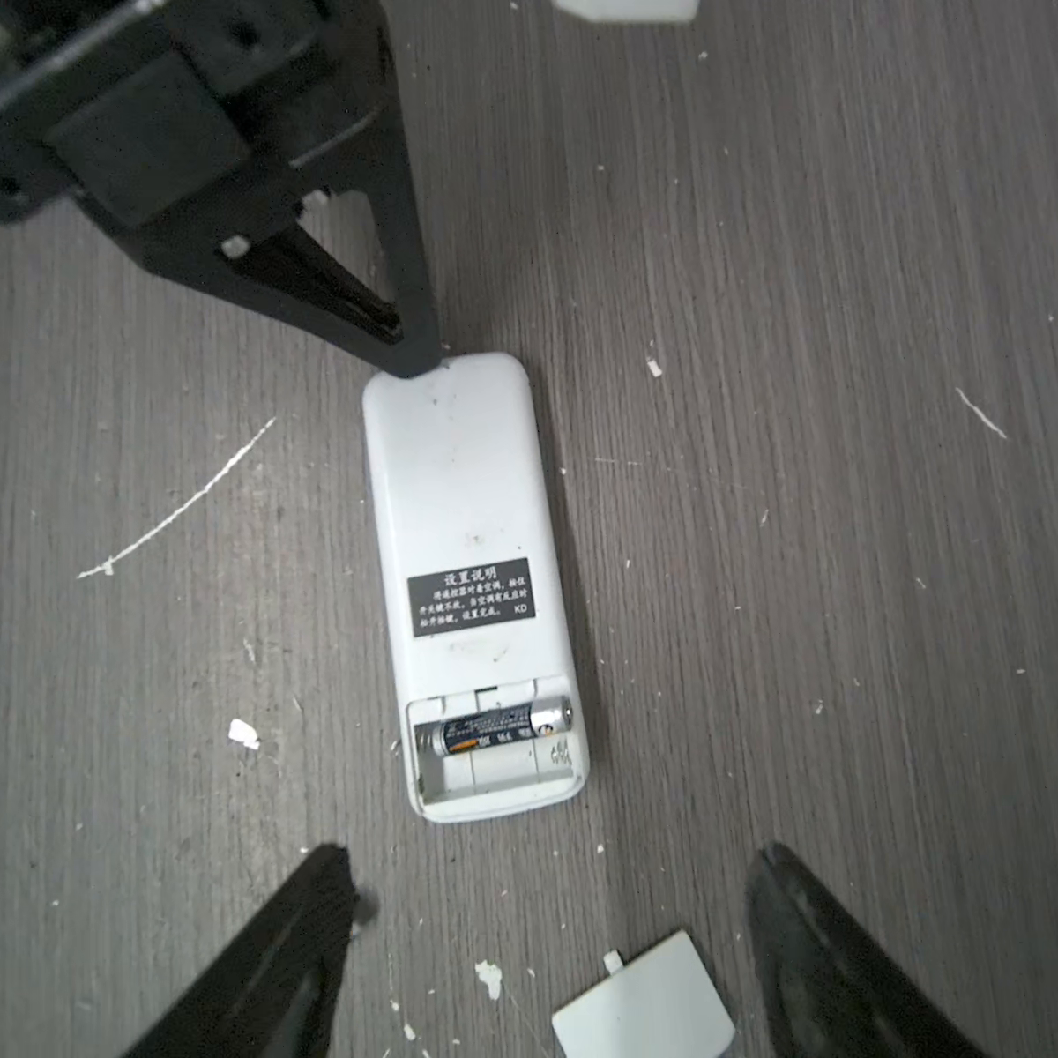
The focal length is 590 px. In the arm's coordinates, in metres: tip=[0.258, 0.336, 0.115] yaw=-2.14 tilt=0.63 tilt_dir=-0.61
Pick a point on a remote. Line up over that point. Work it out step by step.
Remote: at (461, 477)
Spot straight below the gripper: (544, 766)
Error right in the picture ≈ -0.025 m
Error up in the picture ≈ 0.081 m
Picture right, in the arm's axes = (cos(yaw), sin(yaw)) = (cos(-2.14), sin(-2.14)) = (-0.539, -0.842)
Picture up, in the arm's axes = (-sin(yaw), cos(yaw)) = (0.842, -0.539)
Move = error right · picture right + error up · picture up = -0.025 · (-0.539, -0.842) + 0.081 · (0.842, -0.539) = (0.082, -0.023) m
New position = tip + move = (0.258, 0.336) + (0.082, -0.023) = (0.340, 0.313) m
Distance to move = √(0.082² + (-0.023)²) = 0.085 m
Lined up to begin with (within 0.02 m)? 0.085 ≥ 0.02, so no
